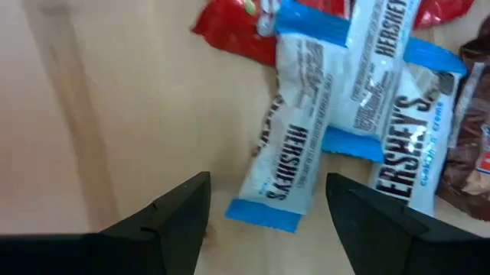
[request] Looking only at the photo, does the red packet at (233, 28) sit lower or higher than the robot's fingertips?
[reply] higher
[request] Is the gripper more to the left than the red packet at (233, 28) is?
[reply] no
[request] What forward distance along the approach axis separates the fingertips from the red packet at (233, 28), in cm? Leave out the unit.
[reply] 1.5
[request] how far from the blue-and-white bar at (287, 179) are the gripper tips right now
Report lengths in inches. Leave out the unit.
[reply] 0.5
